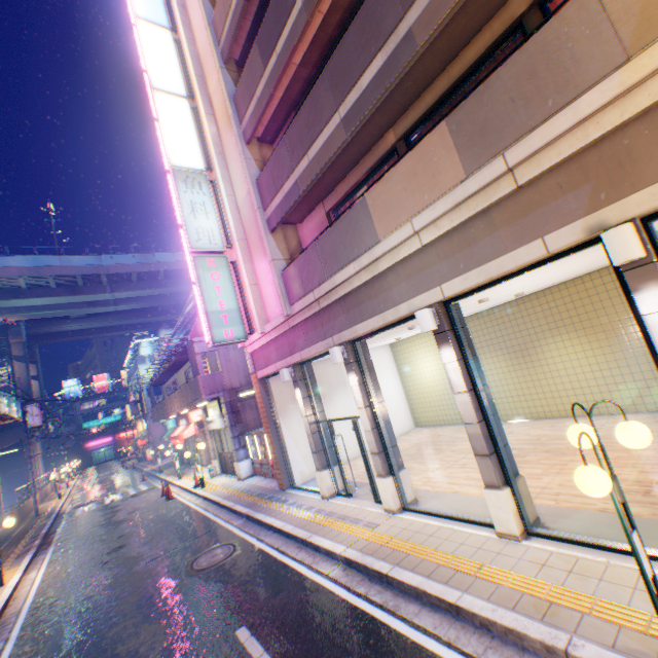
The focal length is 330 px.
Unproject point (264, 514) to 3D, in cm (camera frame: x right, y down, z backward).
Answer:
(-200, 577, -1023)

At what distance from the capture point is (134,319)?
61.7m

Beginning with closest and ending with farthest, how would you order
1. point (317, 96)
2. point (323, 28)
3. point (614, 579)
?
point (614, 579)
point (317, 96)
point (323, 28)

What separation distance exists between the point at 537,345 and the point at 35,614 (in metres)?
16.7

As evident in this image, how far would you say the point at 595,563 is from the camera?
453 centimetres

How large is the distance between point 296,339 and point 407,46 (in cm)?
728

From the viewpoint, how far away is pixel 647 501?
18.2ft

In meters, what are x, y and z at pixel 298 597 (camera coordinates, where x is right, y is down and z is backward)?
(-0.55, 4.92, -6.02)

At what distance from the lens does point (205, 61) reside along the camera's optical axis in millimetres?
12664

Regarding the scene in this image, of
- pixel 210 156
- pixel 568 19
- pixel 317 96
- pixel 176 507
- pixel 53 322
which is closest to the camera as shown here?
pixel 568 19

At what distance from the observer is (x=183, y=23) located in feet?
43.4

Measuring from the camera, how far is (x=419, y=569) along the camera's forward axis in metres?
5.50

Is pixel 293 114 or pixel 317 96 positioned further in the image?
pixel 293 114

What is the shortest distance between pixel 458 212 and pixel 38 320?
69237 mm

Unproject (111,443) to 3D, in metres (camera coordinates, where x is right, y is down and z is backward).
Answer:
(-50.77, 26.76, -76.81)

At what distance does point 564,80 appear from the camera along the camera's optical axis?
159 inches

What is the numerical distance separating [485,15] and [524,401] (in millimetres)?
11410

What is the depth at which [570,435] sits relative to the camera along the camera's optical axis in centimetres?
375

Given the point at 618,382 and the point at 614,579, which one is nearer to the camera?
the point at 614,579

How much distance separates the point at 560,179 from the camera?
4371mm

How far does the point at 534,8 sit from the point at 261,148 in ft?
27.4

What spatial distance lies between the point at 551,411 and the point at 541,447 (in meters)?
3.10

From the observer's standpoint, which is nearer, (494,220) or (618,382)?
(494,220)
